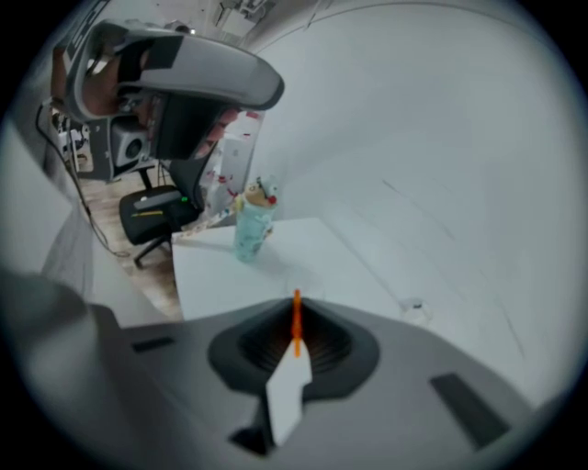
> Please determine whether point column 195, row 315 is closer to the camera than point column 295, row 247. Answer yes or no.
yes
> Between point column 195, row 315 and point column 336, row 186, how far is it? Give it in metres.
about 0.658 metres
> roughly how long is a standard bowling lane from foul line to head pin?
About 18 m (60 ft)
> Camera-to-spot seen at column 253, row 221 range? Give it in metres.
about 0.267 metres
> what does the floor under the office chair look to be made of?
It looks like wood or a wood-effect laminate.
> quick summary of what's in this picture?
A fisheye view over a gripper shows a pale teal cup-like container with small colourful items at its top on a white table, with a black office chair and a speaker-like box in the background.
